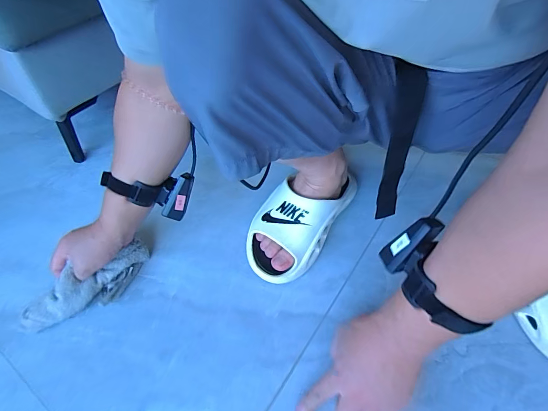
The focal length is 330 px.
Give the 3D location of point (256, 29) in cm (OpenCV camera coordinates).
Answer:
(-1.2, -11.9, 22.5)

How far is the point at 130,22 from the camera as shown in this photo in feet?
1.00

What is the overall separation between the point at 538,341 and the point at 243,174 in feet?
1.50

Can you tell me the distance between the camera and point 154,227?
0.59m

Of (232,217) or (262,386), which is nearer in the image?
(262,386)

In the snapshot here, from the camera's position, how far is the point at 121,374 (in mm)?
443

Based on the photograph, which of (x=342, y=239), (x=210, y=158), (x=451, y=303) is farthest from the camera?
(x=210, y=158)

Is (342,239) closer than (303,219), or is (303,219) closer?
(303,219)

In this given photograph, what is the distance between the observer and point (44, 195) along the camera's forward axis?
642 millimetres

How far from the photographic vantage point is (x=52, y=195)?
64.4 centimetres

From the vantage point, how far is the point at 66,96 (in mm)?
644

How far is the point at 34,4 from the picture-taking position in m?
0.46

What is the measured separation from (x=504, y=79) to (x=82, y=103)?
719 millimetres

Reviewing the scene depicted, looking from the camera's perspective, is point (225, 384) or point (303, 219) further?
point (303, 219)

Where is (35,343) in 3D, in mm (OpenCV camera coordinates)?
(-345, 200, 465)

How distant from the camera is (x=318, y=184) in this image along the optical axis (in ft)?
1.76

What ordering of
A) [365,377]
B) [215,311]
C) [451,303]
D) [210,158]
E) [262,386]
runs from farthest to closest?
1. [210,158]
2. [215,311]
3. [262,386]
4. [365,377]
5. [451,303]

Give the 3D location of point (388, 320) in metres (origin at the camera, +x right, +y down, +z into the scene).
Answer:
(0.120, 0.122, 0.360)

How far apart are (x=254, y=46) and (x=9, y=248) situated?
0.61 metres

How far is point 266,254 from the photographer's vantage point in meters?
0.54

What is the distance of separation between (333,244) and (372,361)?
0.24 meters

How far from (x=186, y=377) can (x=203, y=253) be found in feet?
0.66

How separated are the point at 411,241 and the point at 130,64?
0.38 m
